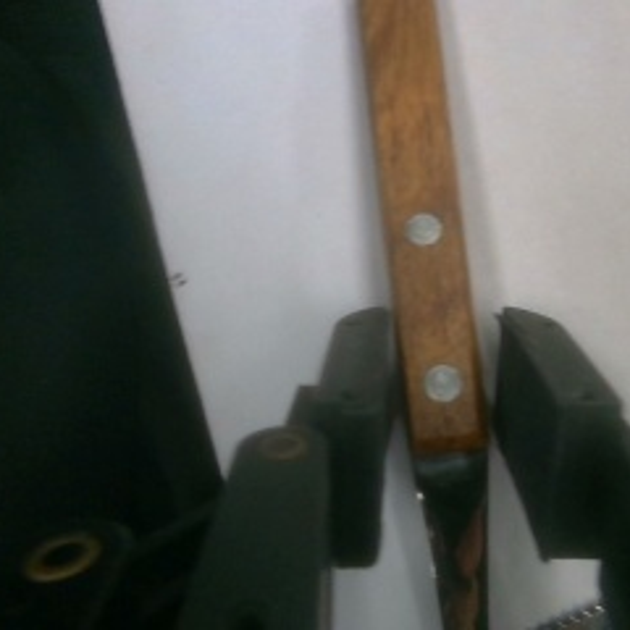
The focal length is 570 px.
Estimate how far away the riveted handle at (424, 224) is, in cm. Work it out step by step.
Physical span ≈ 1.3 cm
Endpoints: (384, 229), (460, 220)
Apparent span = √((460 − 384)² + (229 − 220)²) = 77 px
Depth = focal length × physical span ÷ apparent span = 570 × 1.3 ÷ 77 = 9.6 cm
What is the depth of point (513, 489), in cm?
10.3
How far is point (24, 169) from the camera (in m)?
0.119
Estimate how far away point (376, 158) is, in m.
0.106
